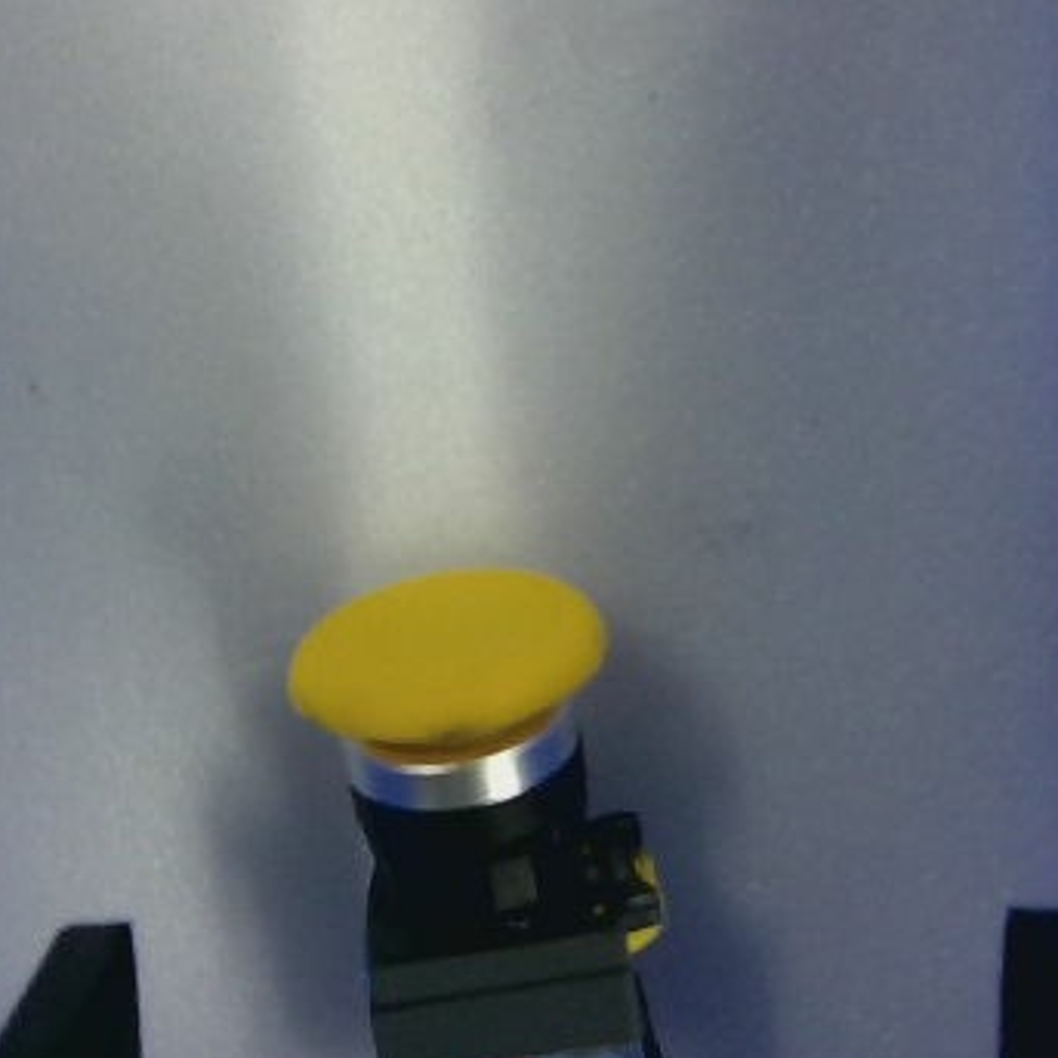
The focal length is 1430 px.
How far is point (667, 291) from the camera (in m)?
0.185
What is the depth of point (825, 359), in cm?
18.7
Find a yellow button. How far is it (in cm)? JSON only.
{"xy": [445, 658], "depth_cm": 17.7}
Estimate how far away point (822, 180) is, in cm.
18.2
